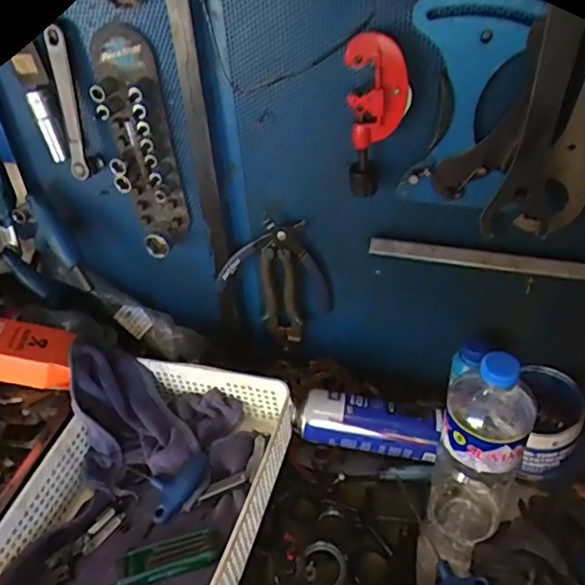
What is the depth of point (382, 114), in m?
0.524
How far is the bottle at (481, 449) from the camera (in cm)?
56.1
